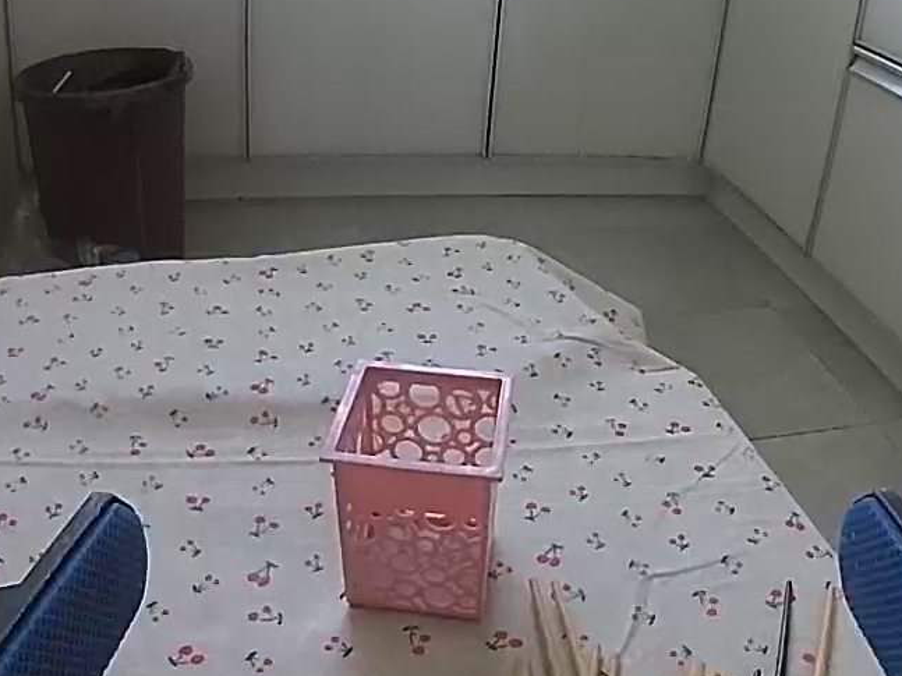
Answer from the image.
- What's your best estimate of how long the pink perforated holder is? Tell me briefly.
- Approximately 12.0 centimetres.
